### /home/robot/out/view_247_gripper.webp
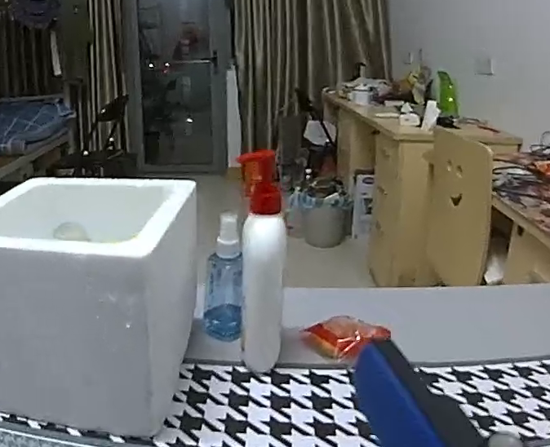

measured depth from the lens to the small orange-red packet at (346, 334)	47 cm
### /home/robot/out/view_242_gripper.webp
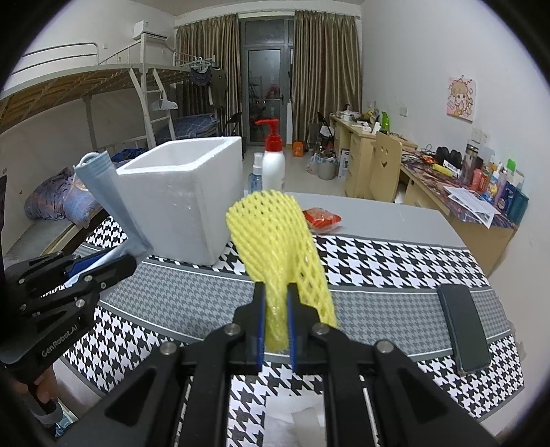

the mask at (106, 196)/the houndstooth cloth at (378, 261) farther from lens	the houndstooth cloth
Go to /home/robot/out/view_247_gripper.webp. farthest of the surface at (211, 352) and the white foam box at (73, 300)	the surface at (211, 352)
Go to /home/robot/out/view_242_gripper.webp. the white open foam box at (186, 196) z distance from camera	24 cm
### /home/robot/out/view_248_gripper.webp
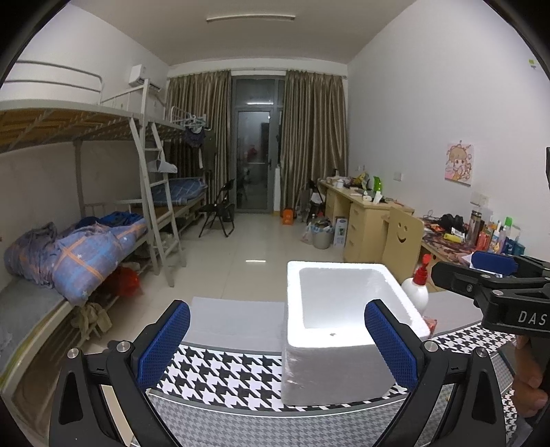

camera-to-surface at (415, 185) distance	166 cm
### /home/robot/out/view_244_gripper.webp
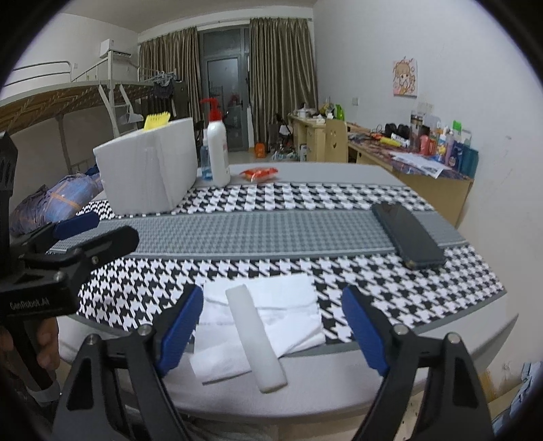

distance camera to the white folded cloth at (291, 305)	19 cm
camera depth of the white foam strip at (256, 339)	16 cm
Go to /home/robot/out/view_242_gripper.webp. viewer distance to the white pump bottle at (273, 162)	31 cm
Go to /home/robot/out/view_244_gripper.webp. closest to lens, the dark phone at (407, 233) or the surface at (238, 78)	the dark phone at (407, 233)
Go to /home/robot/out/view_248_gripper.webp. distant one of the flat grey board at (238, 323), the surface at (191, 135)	the surface at (191, 135)
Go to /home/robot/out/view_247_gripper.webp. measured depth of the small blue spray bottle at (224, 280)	48 cm
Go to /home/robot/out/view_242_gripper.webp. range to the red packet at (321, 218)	38 cm
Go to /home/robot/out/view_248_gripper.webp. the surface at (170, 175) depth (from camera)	339 cm
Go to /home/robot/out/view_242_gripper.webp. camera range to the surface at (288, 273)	12 cm
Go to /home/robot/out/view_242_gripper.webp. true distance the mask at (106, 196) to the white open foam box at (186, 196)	14 cm
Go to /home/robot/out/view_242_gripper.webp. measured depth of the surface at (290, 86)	302 cm
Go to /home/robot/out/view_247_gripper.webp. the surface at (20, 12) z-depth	252 cm
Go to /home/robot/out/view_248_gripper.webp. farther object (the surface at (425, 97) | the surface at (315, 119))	the surface at (315, 119)
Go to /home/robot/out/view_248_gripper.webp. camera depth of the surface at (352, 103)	292 cm
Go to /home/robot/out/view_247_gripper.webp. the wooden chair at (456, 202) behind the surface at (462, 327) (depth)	71 cm
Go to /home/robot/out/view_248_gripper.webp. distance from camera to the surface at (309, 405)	24 cm
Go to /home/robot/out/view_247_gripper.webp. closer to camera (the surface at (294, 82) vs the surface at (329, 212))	the surface at (329, 212)
